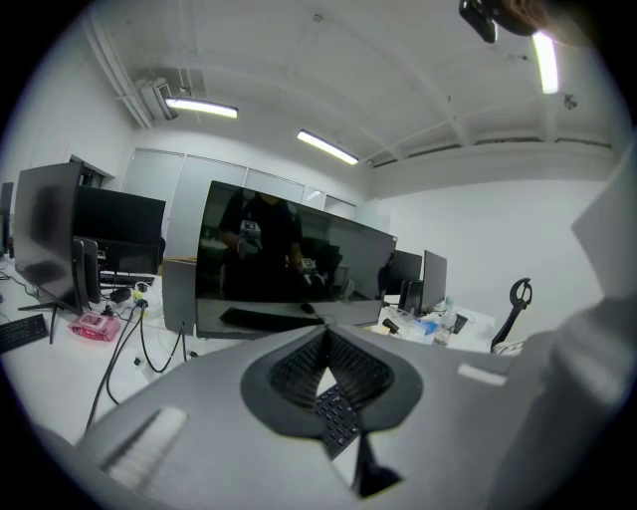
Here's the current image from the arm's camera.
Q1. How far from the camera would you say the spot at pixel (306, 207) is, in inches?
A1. Approximately 14.4 in.

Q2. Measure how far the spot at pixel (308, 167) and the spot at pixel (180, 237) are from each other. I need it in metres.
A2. Approximately 2.802 m.

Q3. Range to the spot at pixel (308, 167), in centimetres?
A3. Approximately 293.5 cm.

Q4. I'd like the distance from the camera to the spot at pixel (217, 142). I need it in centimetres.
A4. Approximately 204.2 cm.

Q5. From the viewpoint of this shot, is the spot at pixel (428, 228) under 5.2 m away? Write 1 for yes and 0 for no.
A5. 1

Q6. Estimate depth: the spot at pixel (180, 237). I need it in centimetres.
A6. Approximately 201.7 cm.

